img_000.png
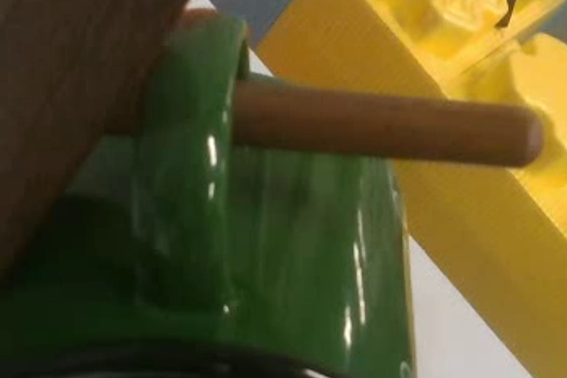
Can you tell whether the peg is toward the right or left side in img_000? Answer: right
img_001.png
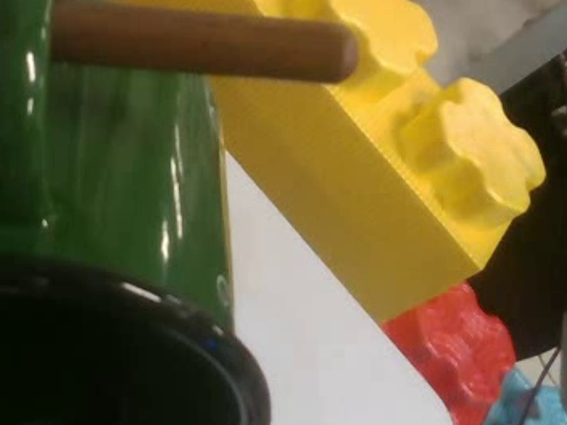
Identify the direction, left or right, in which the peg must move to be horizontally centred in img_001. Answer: right
